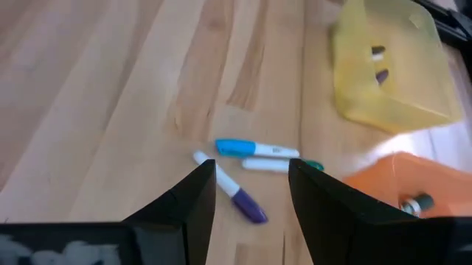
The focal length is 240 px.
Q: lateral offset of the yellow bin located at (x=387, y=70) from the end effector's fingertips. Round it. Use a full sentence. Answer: Laterally, the yellow bin located at (x=387, y=70) lies away from the gripper tips by 8in right.
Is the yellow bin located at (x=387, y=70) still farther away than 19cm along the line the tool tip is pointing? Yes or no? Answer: yes
